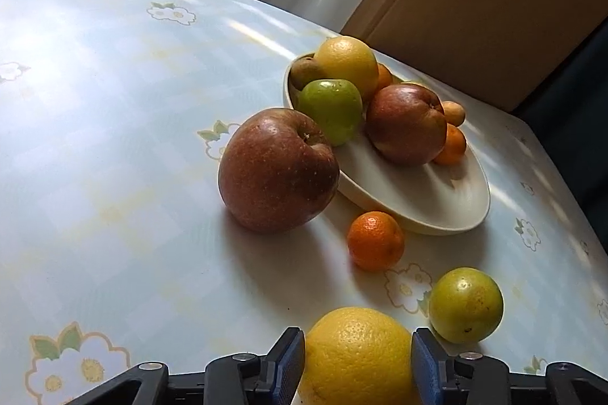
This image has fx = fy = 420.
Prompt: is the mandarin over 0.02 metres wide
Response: yes

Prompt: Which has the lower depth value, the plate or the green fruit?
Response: the green fruit

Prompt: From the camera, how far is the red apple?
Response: 0.194 metres

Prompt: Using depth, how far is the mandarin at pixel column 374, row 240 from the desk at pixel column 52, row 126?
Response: 0.201 metres

